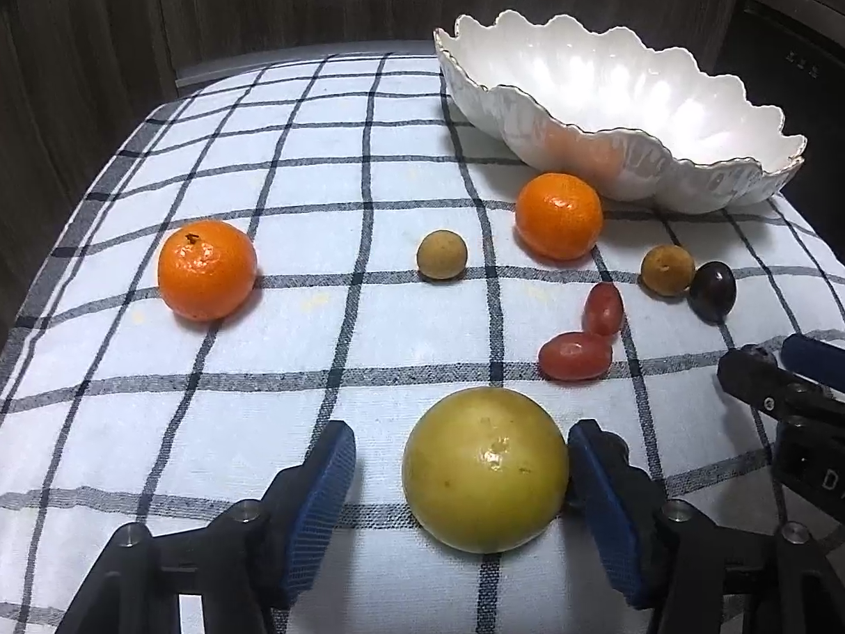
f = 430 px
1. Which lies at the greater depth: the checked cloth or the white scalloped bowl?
The white scalloped bowl
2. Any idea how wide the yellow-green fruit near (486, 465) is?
Around 0.044 m
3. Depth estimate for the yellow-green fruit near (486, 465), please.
Around 0.098 m
